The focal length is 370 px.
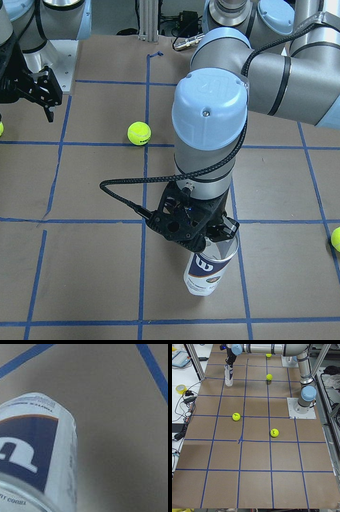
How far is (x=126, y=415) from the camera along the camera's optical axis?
0.390 m

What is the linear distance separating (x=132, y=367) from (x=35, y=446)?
0.215 meters

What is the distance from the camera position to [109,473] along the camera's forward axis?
395 millimetres

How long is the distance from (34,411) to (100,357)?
154 mm

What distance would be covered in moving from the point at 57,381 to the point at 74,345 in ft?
0.130

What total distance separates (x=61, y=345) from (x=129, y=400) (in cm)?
8.9

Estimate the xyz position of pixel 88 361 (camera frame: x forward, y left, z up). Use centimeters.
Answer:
(38.7, -0.4, 6.7)

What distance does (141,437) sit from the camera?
15.40 inches

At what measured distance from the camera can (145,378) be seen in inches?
15.21

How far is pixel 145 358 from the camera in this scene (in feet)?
1.263

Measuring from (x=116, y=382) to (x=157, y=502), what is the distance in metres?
0.131

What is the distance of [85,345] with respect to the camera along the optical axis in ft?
1.266

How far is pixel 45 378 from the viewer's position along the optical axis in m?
0.389

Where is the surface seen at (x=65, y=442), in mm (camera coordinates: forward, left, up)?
(229, 12, -9)

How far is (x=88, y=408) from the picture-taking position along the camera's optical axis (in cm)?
39.1

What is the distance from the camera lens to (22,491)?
15.1 centimetres

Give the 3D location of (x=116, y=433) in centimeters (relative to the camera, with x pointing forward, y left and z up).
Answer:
(39.2, -3.3, -0.6)
